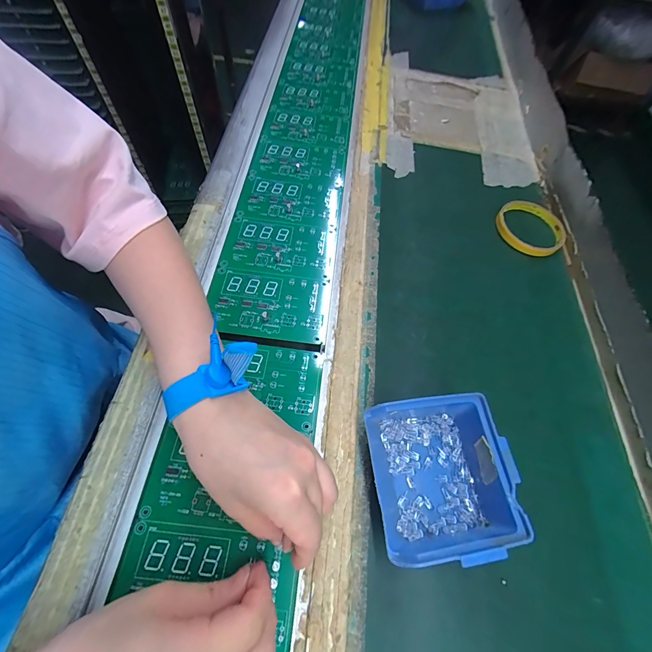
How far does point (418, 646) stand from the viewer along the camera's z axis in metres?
0.22

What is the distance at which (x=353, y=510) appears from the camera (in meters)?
0.25

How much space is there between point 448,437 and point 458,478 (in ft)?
0.10

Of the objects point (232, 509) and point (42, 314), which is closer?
point (232, 509)

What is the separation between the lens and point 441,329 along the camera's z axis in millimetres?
337

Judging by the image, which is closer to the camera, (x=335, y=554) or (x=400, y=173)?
(x=335, y=554)

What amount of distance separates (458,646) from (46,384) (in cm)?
34.6

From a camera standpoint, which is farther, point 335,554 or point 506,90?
point 506,90

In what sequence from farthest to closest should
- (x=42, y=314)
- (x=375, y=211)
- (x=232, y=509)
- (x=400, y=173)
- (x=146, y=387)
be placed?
(x=400, y=173), (x=375, y=211), (x=146, y=387), (x=42, y=314), (x=232, y=509)

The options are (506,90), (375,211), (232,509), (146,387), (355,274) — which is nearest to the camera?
(232,509)

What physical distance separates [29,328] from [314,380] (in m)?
0.21

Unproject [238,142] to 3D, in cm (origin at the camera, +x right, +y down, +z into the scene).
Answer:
(-12.4, -25.8, 46.0)

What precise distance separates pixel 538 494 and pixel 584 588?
0.213 ft

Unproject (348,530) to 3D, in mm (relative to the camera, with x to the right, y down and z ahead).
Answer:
(17, 153, 245)

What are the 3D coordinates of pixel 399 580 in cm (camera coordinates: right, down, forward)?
(5.3, 18.2, 23.4)

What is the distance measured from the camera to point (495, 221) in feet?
1.38

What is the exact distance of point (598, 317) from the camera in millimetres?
338

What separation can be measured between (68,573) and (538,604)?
330 millimetres

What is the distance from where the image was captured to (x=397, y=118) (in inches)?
20.92

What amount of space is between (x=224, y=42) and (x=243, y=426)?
1410 mm

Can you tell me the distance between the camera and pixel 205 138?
0.77 meters

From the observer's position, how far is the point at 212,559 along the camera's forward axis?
0.24 meters

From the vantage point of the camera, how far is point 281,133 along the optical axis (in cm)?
49.3
